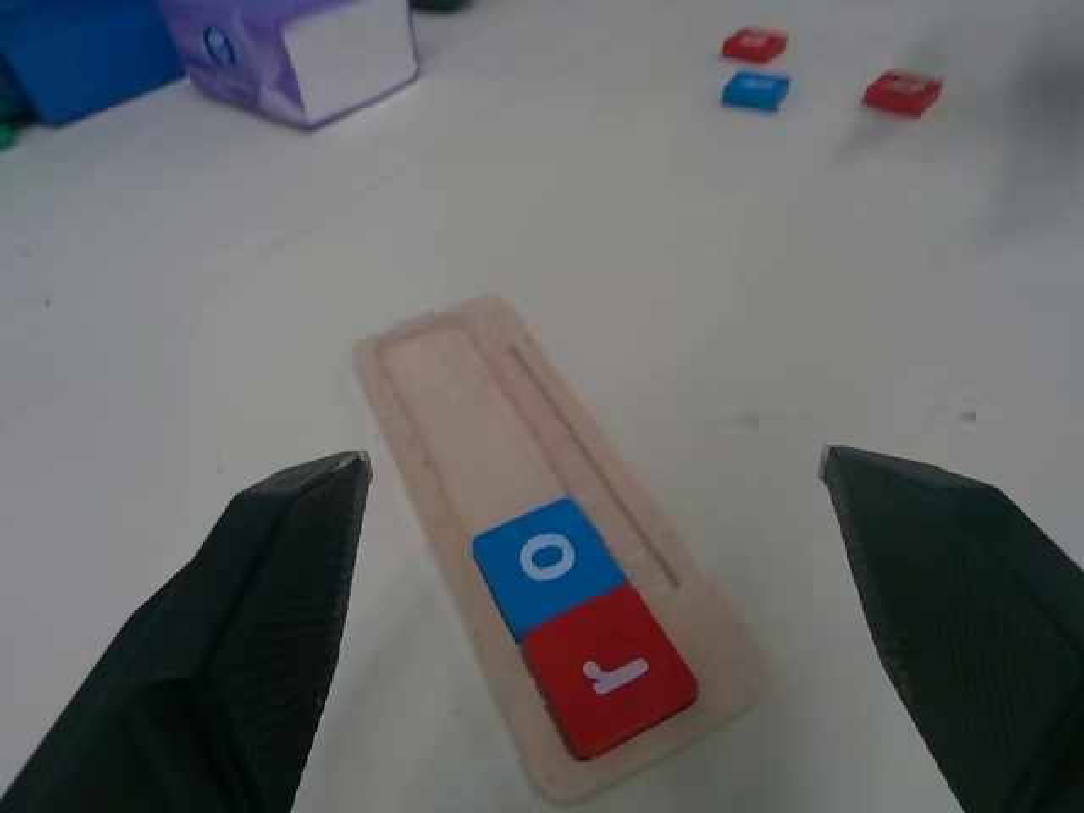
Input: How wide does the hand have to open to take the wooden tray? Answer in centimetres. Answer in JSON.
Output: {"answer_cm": 6.4}
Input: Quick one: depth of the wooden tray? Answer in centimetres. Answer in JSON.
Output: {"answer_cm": 22.4}
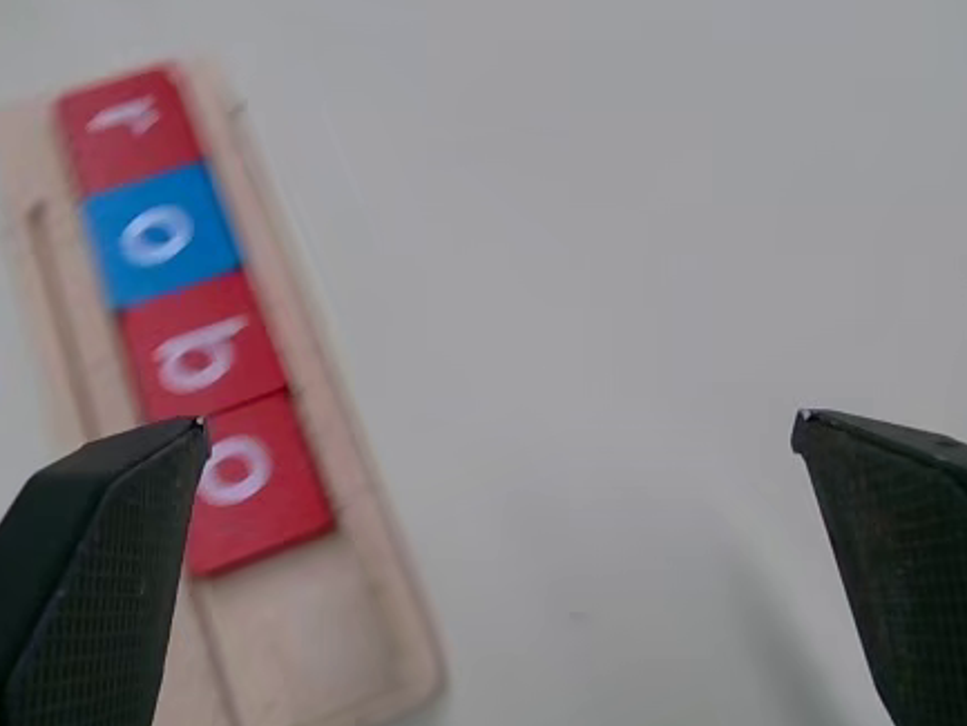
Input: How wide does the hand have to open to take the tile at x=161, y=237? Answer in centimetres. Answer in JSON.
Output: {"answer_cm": 3.3}
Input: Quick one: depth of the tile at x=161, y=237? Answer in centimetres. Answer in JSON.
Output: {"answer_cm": 21.8}
